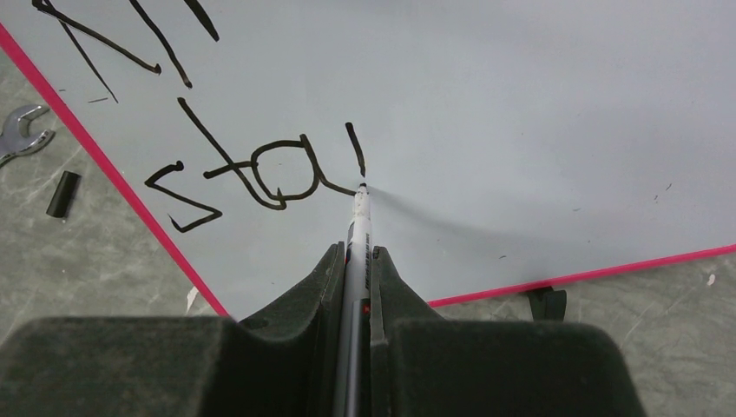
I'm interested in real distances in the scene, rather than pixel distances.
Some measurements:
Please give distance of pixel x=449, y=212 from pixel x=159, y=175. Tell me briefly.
Best guess: 14.8 cm.
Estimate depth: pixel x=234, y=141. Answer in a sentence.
The depth is 17.4 cm.
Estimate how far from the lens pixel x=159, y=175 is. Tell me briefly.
About 18.1 cm.
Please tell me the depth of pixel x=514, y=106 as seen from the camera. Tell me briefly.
16.8 cm or so.
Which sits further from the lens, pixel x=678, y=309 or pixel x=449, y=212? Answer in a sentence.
Pixel x=678, y=309 lies farther out.
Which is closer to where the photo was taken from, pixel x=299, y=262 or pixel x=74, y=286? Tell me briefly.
Pixel x=299, y=262, it seems.
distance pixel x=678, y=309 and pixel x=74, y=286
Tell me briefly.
About 46.7 cm.
